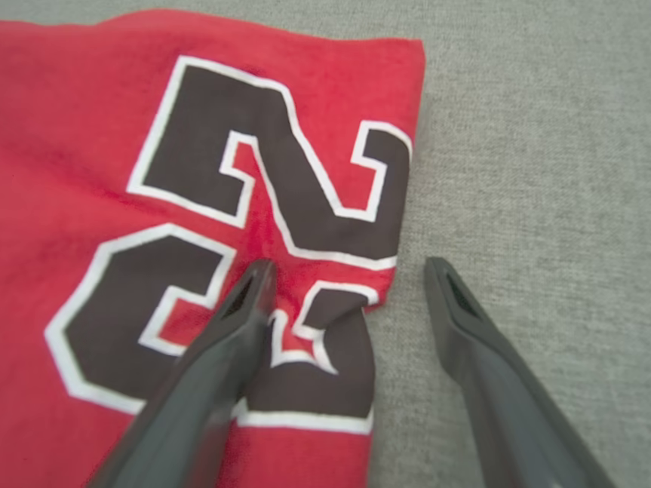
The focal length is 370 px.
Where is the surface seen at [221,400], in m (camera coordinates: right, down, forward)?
(-0.020, 0.030, 0.072)

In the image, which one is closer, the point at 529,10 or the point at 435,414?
the point at 435,414

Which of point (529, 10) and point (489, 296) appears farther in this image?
point (529, 10)

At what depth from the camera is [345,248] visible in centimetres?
9.8

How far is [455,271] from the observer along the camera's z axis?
0.10 m

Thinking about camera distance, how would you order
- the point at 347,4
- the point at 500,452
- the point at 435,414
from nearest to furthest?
the point at 500,452 < the point at 435,414 < the point at 347,4

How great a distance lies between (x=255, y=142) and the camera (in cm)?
10.8

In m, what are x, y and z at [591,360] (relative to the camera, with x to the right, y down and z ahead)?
(0.063, 0.028, 0.086)

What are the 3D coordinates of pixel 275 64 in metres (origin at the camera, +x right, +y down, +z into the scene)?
(-0.015, -0.054, 0.113)

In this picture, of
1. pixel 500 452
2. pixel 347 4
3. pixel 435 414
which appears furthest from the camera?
pixel 347 4

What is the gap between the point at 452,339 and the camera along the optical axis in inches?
3.22

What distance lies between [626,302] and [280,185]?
0.310 ft

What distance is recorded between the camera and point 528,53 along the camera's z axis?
0.14 meters

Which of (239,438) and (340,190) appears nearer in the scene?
(239,438)

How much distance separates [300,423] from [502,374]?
40mm

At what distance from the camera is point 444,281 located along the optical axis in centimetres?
9.2

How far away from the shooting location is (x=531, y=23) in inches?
6.12

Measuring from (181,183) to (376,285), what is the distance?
58mm

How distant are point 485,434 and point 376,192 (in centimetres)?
6.1

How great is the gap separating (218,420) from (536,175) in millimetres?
110

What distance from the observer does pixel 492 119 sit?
0.13 m

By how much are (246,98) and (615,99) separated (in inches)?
5.01

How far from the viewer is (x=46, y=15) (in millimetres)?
217
